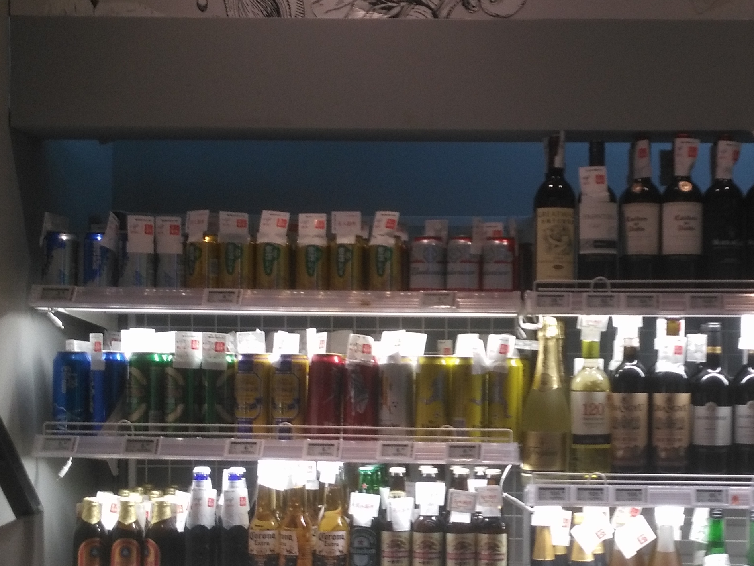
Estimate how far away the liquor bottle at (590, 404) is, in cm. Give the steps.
Edges: (590, 318), (590, 472)
Actual size: about 28.8 cm
Size in the image = 472 - 318 = 154 px
Focal length: about 1340 px
Depth = focal length * actual size / size in the image = 1340 * 28.8 / 154 = 250.6 cm
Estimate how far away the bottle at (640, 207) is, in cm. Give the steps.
Edges: (641, 136), (640, 279)
Actual size: about 26.8 cm
Size in the image = sqrt((641 - 640)^2 + (279 - 136)^2) = 143 px
Depth = focal length * actual size / size in the image = 1340 * 26.8 / 143 = 251.1 cm
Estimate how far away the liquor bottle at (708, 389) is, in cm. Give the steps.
Edges: (711, 324), (711, 474)
Actual size: about 27.7 cm
Size in the image = 474 - 324 = 150 px
Depth = focal length * actual size / size in the image = 1340 * 27.7 / 150 = 247.5 cm
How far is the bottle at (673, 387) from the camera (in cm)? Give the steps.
Edges: (672, 319), (670, 472)
Actual size: about 28.6 cm
Size in the image = sqrt((672 - 670)^2 + (472 - 319)^2) = 153 px
Depth = focal length * actual size / size in the image = 1340 * 28.6 / 153 = 250.5 cm
